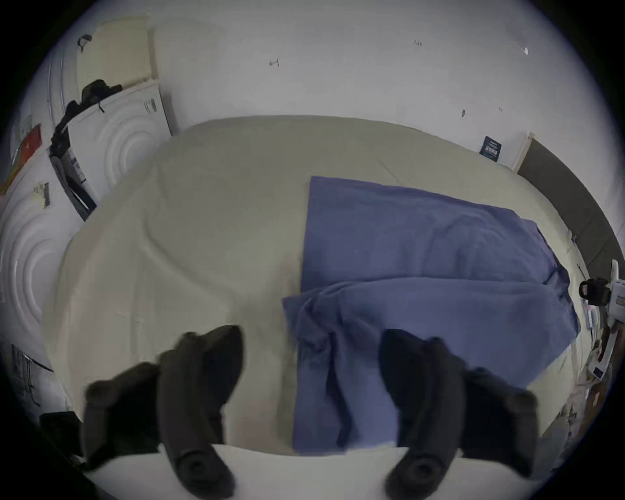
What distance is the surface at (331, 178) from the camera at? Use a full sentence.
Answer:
The distance from the camera to the surface at (331, 178) is 284 millimeters.
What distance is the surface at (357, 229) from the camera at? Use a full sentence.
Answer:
The distance from the camera to the surface at (357, 229) is 219 millimeters.
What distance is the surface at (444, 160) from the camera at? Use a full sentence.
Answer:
The distance from the camera to the surface at (444, 160) is 422 millimeters.
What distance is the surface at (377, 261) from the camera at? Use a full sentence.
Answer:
The distance from the camera to the surface at (377, 261) is 191 millimeters.
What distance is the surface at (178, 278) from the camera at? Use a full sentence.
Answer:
The distance from the camera to the surface at (178, 278) is 170 millimeters.
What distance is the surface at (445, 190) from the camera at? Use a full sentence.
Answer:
The distance from the camera to the surface at (445, 190) is 301 millimeters.
